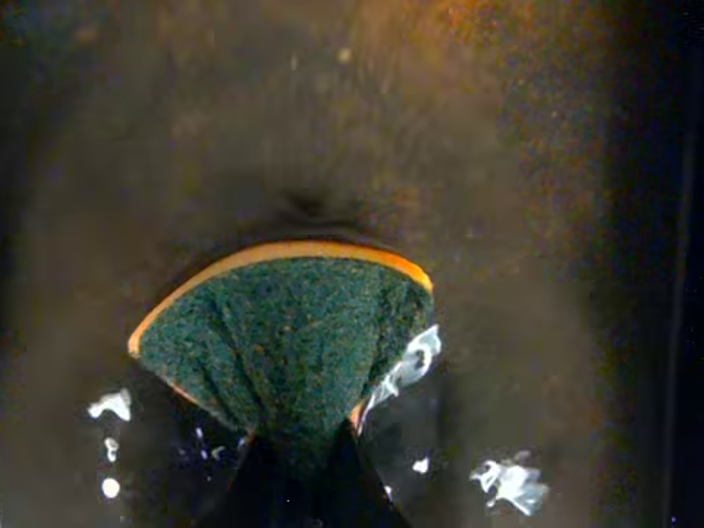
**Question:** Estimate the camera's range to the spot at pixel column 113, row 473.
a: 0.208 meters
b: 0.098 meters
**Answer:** b

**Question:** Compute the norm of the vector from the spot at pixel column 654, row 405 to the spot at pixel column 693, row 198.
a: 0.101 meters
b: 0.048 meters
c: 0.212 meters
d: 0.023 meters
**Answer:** b

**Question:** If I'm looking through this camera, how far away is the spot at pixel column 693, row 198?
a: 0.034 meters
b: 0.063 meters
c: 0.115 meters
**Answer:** c

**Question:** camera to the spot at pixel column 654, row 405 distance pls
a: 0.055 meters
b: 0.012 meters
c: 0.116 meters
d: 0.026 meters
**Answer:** c

